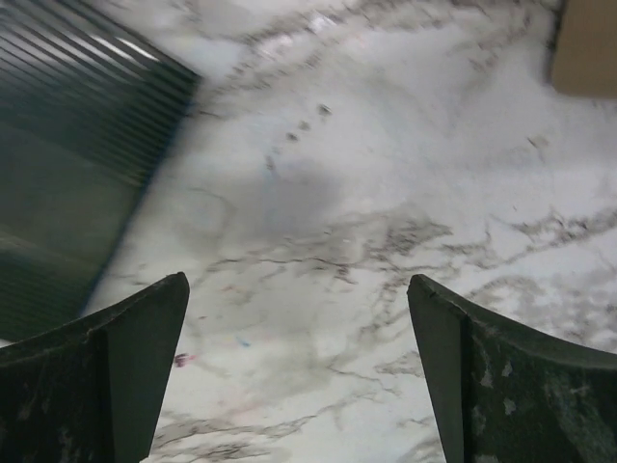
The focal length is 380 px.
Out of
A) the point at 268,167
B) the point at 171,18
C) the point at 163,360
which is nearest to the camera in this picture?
the point at 163,360

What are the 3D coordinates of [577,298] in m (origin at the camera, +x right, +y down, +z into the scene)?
(0.186, 0.045, 0.261)

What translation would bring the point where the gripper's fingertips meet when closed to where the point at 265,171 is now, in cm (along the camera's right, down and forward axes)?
(-1.6, -5.0, 3.4)

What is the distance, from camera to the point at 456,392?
0.101m

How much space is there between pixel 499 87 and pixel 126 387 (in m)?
0.208

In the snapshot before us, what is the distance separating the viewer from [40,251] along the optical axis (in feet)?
0.573

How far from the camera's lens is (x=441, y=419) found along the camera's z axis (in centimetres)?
11.3

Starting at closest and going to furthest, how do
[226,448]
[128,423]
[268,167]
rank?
1. [128,423]
2. [268,167]
3. [226,448]

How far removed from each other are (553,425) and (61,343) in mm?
97

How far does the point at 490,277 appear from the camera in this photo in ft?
0.778

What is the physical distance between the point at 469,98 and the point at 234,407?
0.221 m

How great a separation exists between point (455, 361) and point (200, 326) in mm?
146

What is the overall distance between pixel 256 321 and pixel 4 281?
0.123 m

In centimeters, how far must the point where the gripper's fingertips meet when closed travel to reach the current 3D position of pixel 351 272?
7.1

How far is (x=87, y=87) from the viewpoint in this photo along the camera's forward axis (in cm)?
15.5

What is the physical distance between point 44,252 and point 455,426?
185 millimetres

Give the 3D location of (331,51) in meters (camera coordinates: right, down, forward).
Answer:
(0.009, -0.082, 0.170)

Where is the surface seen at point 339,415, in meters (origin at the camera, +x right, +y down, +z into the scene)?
(0.019, 0.122, 0.253)

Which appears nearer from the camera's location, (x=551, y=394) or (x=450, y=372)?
(x=551, y=394)

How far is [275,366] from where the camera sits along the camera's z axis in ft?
0.745

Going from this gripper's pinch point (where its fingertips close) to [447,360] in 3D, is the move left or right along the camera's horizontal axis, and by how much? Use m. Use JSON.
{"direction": "right", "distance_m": 0.045}

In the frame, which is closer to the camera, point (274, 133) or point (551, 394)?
point (551, 394)

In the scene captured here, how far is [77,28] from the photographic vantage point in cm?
14.7

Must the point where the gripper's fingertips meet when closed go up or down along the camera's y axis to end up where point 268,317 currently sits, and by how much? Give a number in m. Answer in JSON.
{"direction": "down", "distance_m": 0.028}

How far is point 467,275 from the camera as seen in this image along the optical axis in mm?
232

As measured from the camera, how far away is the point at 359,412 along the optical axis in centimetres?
25.6
